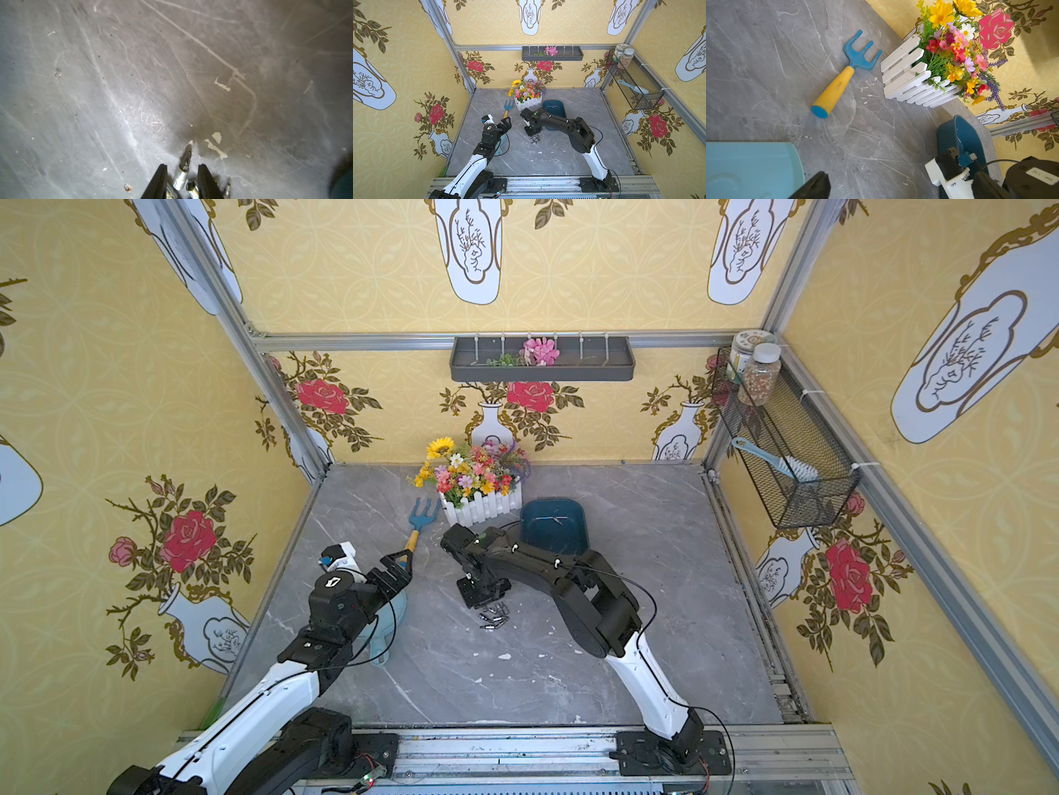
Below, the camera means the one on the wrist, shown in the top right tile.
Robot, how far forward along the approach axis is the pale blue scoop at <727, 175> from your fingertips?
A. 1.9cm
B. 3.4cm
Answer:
B
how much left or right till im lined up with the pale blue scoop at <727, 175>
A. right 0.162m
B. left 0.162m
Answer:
B
